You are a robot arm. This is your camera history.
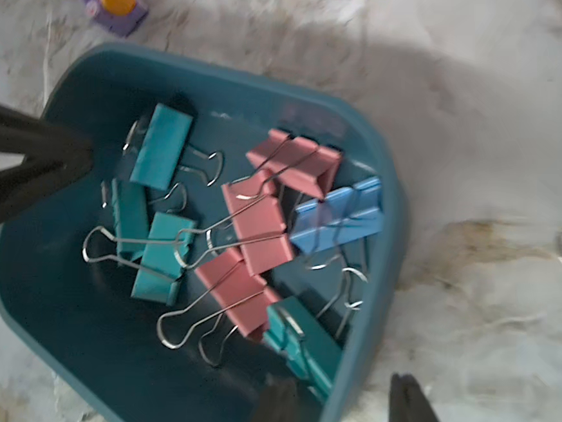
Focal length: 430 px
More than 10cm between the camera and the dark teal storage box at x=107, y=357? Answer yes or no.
yes
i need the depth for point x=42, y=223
Point x=42, y=223 sits 30.9cm from the camera.
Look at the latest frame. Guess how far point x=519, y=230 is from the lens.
Measured from the camera, point x=519, y=230 is 19.6cm away.
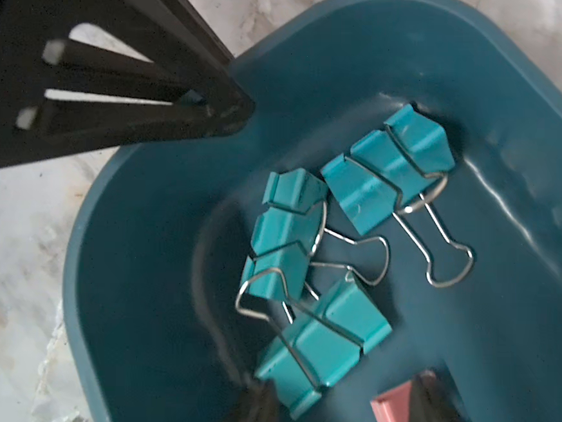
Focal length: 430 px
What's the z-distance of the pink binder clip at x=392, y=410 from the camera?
The photo places the pink binder clip at x=392, y=410 at a depth of 16.4cm.
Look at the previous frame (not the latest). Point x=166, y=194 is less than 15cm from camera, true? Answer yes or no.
no
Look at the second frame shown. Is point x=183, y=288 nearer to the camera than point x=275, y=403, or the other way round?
From the camera's viewpoint, the closer of point x=275, y=403 and point x=183, y=288 is point x=275, y=403.
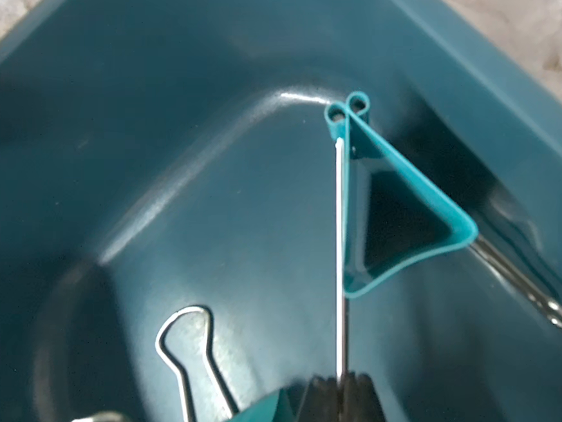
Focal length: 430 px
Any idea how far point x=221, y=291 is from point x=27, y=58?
Measured in 3D, the distance from point x=221, y=291 to point x=27, y=58 is 7.7cm.
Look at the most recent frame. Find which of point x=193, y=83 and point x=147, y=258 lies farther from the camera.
From the camera's viewpoint, the farther of point x=193, y=83 and point x=147, y=258 is point x=147, y=258.
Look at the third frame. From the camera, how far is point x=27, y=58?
The depth of point x=27, y=58 is 10.2cm.
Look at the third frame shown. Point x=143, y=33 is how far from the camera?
Point x=143, y=33 is at a depth of 10.8cm.
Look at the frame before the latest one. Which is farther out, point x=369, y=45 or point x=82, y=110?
Comparing point x=82, y=110 and point x=369, y=45, the more distant object is point x=369, y=45.
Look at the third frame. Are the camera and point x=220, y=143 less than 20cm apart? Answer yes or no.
yes
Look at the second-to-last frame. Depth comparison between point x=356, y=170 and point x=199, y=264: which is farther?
From the camera's viewpoint, the farther of point x=356, y=170 and point x=199, y=264 is point x=199, y=264.
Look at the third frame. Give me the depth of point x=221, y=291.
Measured from the camera, point x=221, y=291 is 14.2cm away.
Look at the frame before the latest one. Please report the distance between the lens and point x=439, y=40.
Point x=439, y=40 lies at roughly 14.8cm from the camera.
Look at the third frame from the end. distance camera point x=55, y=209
The depth of point x=55, y=209 is 31.1cm.
